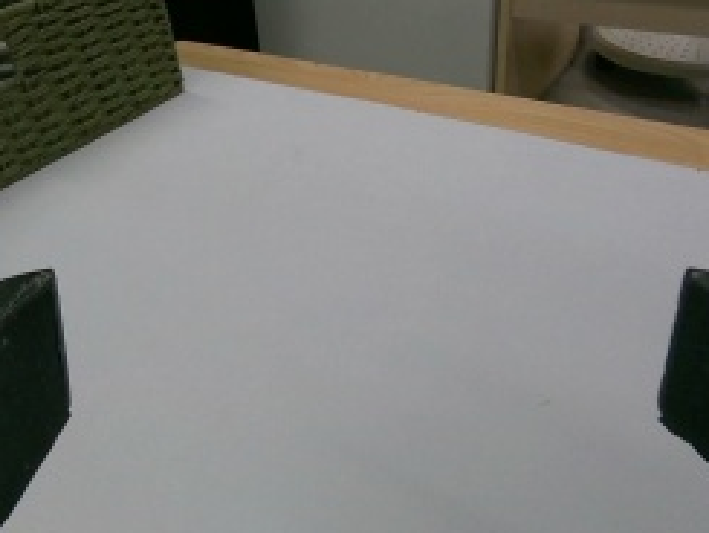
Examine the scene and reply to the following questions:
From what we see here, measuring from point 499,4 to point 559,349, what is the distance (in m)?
1.327

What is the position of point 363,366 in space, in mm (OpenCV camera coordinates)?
(4, 47, 300)

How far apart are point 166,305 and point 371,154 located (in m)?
0.191

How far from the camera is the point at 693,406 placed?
0.094 meters

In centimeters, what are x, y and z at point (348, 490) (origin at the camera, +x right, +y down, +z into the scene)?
(-0.3, 8.8, 25.1)

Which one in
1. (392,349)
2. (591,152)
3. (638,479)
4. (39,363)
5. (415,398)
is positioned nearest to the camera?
(39,363)

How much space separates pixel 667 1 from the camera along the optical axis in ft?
4.209

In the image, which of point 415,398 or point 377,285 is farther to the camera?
point 377,285

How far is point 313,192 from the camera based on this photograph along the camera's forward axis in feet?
1.385

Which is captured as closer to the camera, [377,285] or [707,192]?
[377,285]

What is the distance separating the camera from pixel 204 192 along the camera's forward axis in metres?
0.433

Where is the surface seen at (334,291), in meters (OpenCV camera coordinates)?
(-0.012, 0.013, 0.343)

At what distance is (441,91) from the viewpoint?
54.2 centimetres

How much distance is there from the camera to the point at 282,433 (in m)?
0.274

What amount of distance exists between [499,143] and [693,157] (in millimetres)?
126

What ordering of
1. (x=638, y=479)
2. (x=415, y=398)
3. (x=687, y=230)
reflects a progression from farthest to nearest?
(x=687, y=230)
(x=415, y=398)
(x=638, y=479)

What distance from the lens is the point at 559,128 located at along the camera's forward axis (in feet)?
1.572

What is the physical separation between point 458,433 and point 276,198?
21.2 cm

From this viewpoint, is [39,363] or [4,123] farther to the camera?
[4,123]

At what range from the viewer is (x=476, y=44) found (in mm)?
1506

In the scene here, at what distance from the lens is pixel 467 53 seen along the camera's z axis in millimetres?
1526

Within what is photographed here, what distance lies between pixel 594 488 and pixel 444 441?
0.058 metres

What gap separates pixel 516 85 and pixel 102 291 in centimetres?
145.3
